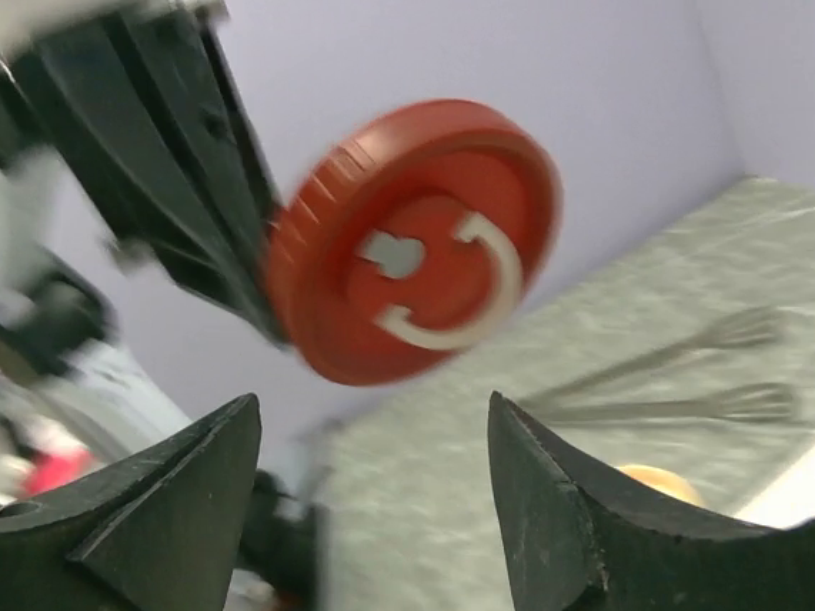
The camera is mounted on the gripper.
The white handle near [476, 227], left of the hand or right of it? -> right
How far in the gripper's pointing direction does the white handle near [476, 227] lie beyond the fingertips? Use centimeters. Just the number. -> 7.6
